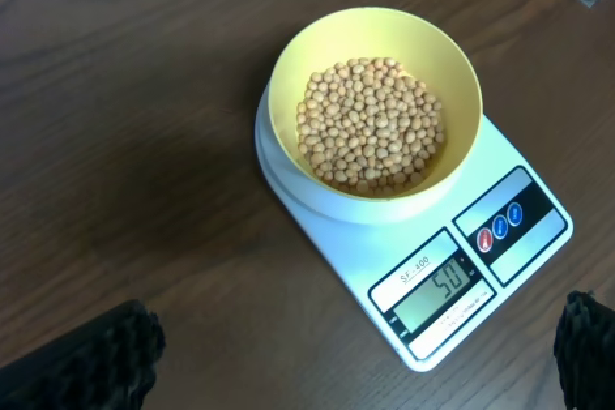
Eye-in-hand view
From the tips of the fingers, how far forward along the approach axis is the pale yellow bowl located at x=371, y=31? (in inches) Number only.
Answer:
8.2
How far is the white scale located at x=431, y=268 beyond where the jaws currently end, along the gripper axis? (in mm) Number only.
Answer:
146
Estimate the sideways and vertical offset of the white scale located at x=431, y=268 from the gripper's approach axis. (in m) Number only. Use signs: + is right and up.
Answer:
(0.046, -0.100)
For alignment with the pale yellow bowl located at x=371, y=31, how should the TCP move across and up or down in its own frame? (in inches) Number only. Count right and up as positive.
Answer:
(0.3, 1.4)
